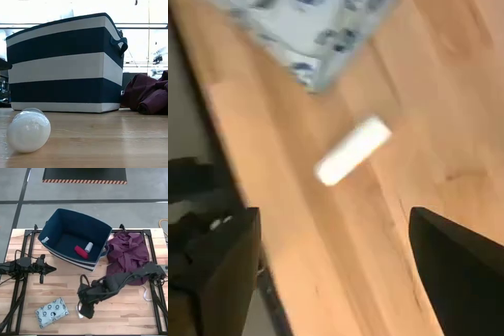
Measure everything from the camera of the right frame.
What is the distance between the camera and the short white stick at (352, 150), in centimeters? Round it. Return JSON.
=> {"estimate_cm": 31}
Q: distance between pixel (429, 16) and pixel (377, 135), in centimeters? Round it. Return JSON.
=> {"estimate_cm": 11}
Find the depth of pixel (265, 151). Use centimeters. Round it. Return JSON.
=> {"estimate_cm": 35}
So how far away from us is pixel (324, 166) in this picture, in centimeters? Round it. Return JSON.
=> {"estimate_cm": 31}
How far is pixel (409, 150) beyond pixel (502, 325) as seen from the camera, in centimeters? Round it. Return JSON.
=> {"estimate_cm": 25}
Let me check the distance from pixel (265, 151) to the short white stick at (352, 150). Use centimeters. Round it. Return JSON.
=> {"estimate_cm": 10}
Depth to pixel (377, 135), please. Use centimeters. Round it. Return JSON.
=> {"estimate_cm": 31}
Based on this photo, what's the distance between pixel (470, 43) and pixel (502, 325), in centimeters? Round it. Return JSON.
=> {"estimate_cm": 28}
